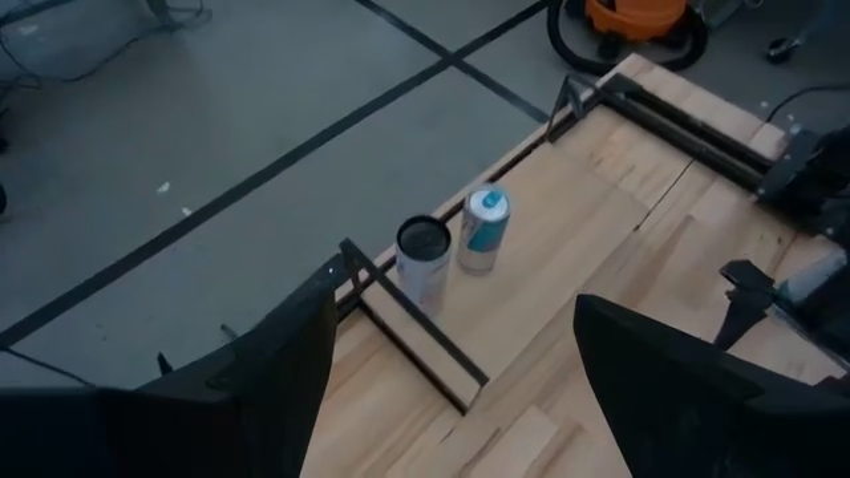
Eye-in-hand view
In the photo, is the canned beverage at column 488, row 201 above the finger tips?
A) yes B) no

A

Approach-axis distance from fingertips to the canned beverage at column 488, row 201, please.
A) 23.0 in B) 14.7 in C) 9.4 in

B

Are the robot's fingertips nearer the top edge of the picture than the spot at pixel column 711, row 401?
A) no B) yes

B

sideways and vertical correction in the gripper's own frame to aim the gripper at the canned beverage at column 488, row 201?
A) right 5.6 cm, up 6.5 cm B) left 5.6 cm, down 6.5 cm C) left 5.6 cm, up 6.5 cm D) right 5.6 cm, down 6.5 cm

D

